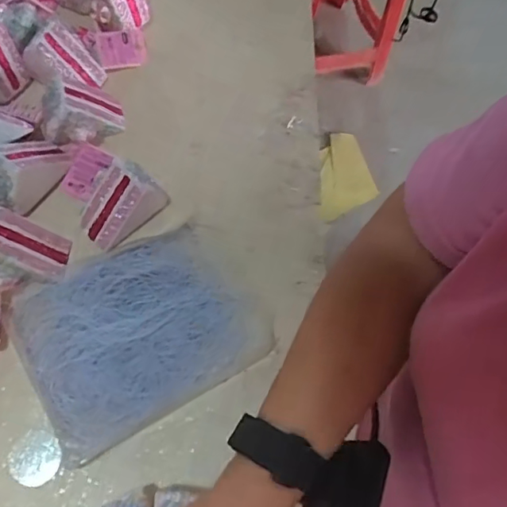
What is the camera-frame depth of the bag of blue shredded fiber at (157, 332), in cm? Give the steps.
Edge pixels: (35, 392), (233, 274)
Real span parallel to the image plane ≈ 22.4 cm
Span in the image = √((233 - 35)² + (392 - 274)²) = 230 px
Focal length ≈ 540 px
Depth = focal length × real span / span in the image = 540 × 22.4 / 230 = 52.6 cm
